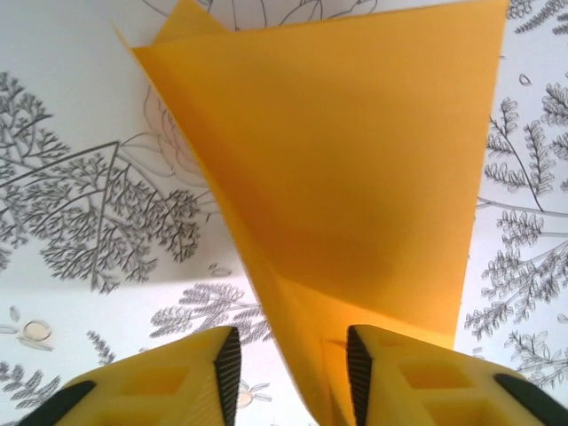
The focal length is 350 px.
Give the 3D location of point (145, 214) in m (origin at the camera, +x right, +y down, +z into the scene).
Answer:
(-0.042, 0.000, 0.103)

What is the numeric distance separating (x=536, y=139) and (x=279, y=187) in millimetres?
87

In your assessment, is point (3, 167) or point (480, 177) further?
point (480, 177)

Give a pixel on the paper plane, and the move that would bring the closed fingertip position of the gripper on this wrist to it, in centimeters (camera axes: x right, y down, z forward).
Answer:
(355, 177), offset (1.9, -4.5, 1.4)

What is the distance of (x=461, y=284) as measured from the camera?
0.126 metres

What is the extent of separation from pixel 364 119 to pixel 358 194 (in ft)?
0.076

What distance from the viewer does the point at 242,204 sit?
0.106m

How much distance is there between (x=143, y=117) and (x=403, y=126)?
2.97 inches

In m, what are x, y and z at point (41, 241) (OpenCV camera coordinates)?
(-0.073, 0.008, 0.101)

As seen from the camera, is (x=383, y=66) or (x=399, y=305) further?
(x=399, y=305)

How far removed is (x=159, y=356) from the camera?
7.3 centimetres

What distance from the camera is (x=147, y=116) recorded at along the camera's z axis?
0.095 metres

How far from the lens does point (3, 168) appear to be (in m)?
0.094

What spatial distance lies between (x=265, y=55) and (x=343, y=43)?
0.022 m

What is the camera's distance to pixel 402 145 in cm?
10.6

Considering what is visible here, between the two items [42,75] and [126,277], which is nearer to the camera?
[42,75]

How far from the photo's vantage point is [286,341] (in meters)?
0.121

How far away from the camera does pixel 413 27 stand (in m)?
0.096
